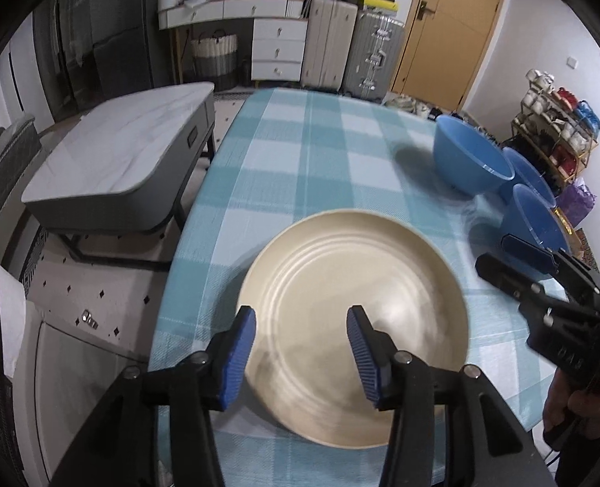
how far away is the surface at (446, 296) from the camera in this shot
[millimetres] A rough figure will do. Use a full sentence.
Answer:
Looking through the camera, the surface at (446, 296) is about 193 mm away.
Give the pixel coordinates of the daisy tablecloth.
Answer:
No daisy tablecloth in view, so I can't say.
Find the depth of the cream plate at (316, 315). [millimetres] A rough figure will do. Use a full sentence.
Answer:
The depth at the cream plate at (316, 315) is 199 mm.
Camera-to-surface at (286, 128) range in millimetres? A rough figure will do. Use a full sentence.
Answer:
In camera coordinates, the surface at (286, 128) has a depth of 370 mm.
